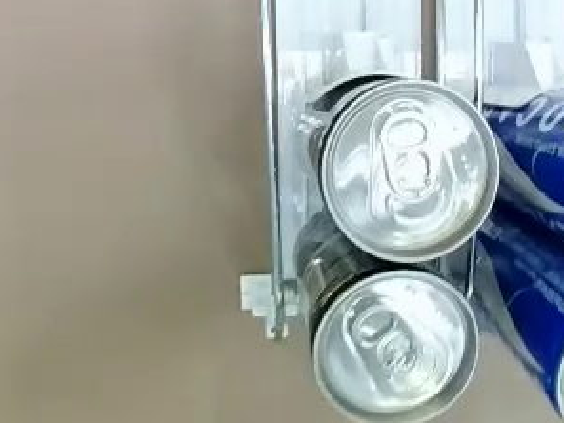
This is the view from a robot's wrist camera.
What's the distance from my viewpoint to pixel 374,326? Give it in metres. roughly 0.207m
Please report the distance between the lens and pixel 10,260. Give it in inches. roughly 12.8in
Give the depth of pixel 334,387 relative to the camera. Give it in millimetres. roughly 208mm
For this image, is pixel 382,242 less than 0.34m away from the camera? yes
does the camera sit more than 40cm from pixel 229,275 no
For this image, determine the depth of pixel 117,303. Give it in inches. roughly 13.0in
